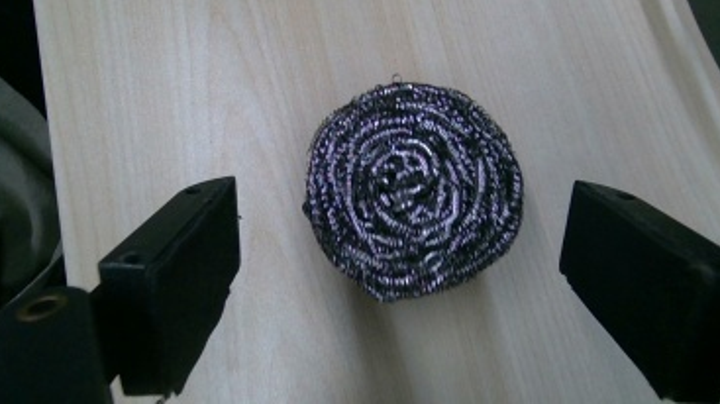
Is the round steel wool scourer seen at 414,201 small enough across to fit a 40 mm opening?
No.
